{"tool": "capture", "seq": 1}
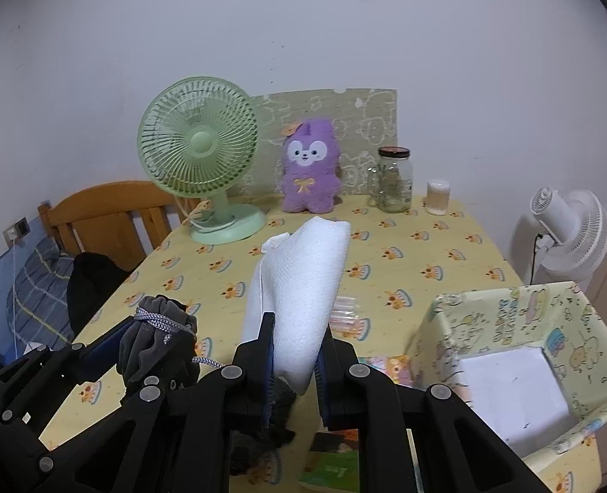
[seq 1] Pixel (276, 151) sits 66 cm from the camera.
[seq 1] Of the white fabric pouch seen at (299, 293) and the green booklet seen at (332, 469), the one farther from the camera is the green booklet.
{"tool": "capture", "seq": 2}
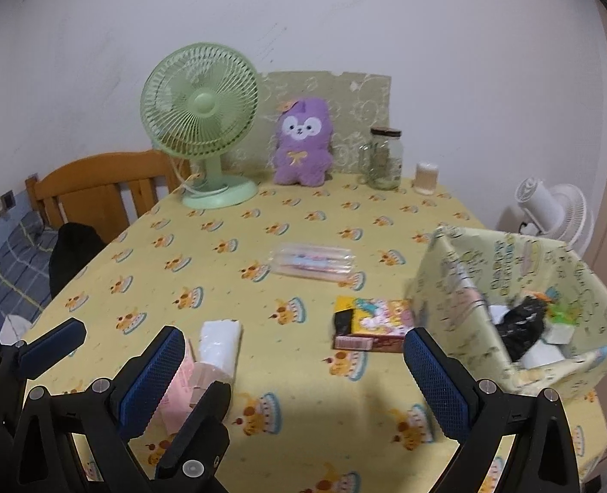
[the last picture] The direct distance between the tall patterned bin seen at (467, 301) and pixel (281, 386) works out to 15 cm.
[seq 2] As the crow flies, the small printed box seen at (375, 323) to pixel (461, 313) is 9 cm.
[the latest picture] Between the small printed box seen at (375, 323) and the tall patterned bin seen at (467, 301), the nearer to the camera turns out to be the tall patterned bin.
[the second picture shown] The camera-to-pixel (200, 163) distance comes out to 72 cm.
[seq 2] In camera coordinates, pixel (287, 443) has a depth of 15 cm.
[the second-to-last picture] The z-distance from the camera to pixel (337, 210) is 61 cm.
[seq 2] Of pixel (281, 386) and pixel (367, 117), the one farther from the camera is pixel (367, 117).
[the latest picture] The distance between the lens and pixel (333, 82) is 58 cm.
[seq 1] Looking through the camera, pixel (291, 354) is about 9 cm away.
